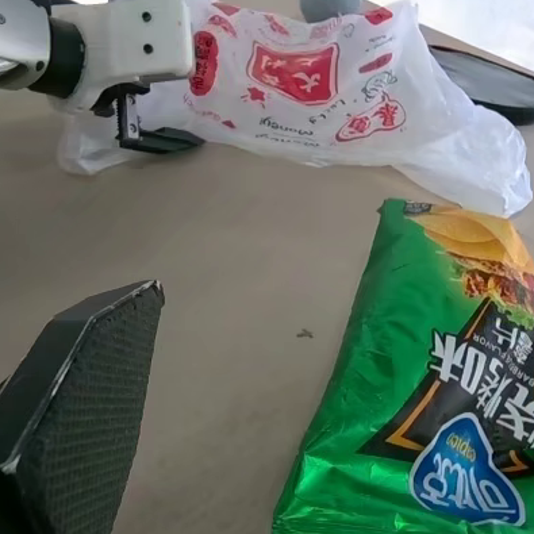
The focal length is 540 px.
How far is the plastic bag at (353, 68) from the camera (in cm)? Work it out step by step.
True size: about 13.2 cm
Endpoints: (330, 164), (368, 13)
Size in the image = sqrt((368 - 330)^2 + (164 - 13)^2) = 156 px
Distance = focal length * true size / size in the image = 540 * 13.2 / 156 = 45.7 cm
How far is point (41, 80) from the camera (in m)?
0.324
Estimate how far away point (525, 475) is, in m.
0.214
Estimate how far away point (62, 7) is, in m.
0.331
